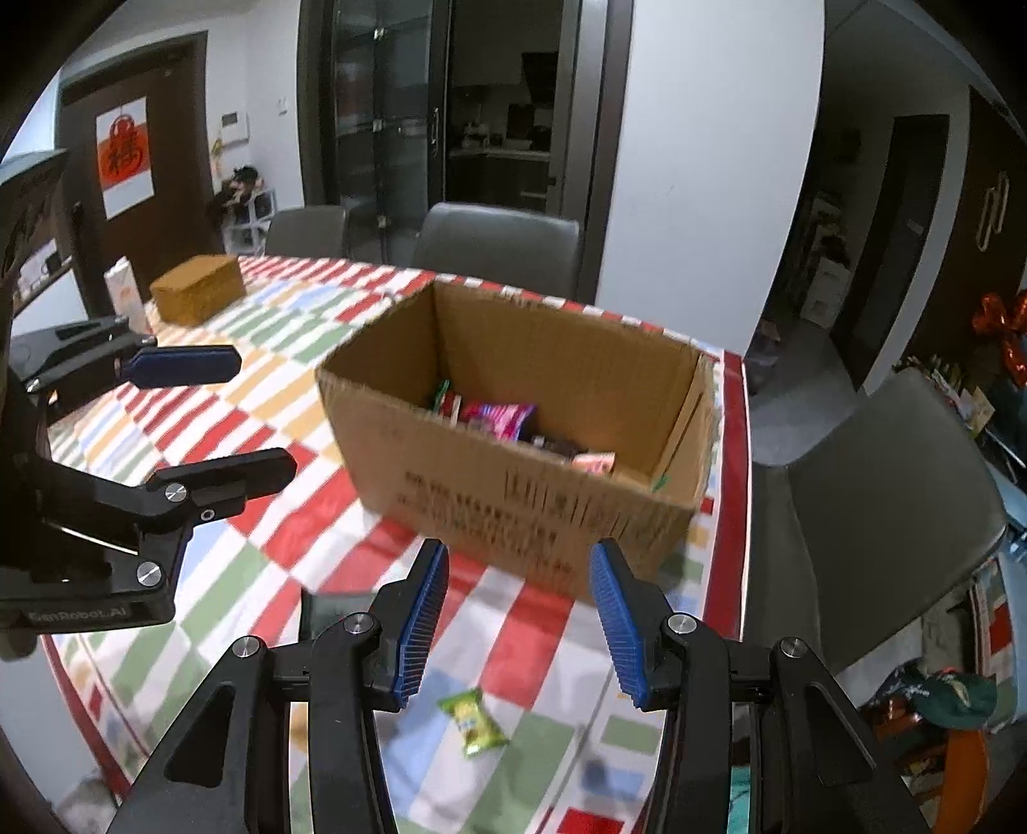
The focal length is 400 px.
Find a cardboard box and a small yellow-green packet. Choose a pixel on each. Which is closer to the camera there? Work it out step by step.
Cardboard box: pixel (608, 386), depth ≈ 30.4 cm
Small yellow-green packet: pixel (479, 731), depth ≈ 19.5 cm
Depths: 19.5 < 30.4
Answer: small yellow-green packet
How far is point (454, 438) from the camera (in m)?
0.190
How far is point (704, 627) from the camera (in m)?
0.073
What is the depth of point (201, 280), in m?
0.521
